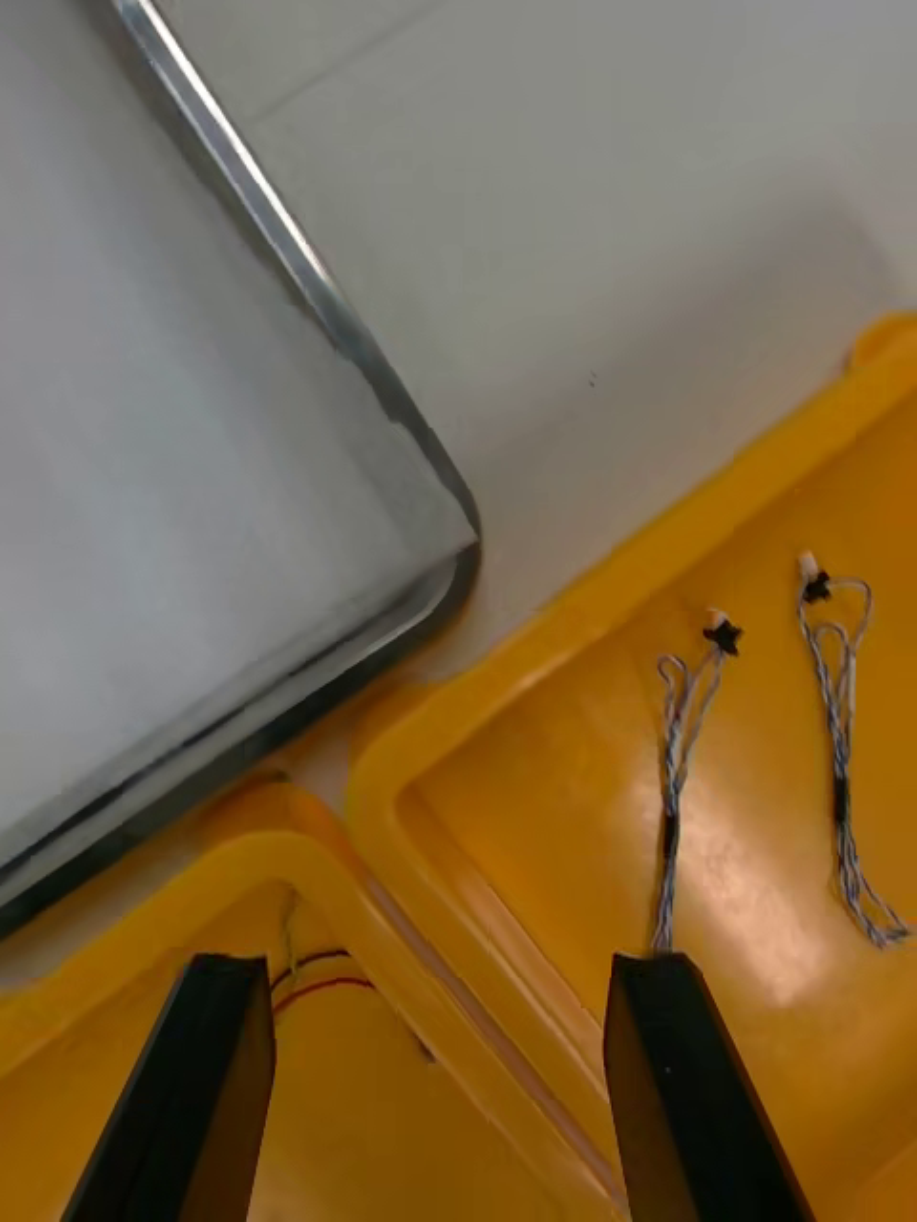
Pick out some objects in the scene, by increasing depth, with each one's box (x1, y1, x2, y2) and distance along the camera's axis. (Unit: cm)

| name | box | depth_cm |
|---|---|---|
| metal tray | [0, 0, 480, 934] | 25.2 |
| yellow plastic tray | [0, 783, 608, 1222] | 29.1 |
| yellow plastic tray | [350, 319, 917, 1220] | 29.1 |
| twisted wire cable | [651, 613, 741, 953] | 29.8 |
| twisted wire cable | [797, 554, 913, 949] | 30.8 |

